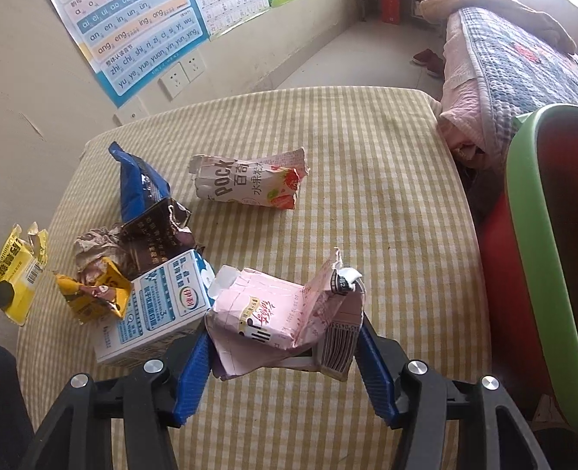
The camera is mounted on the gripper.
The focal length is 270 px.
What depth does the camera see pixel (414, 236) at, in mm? 193 mm.
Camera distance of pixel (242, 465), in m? 0.131 m.
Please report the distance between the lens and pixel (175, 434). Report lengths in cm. 14.6 cm.
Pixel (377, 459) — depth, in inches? 4.8 in.
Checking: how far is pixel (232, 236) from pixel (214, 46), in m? 0.834 m.
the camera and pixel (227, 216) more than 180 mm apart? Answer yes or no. Yes.
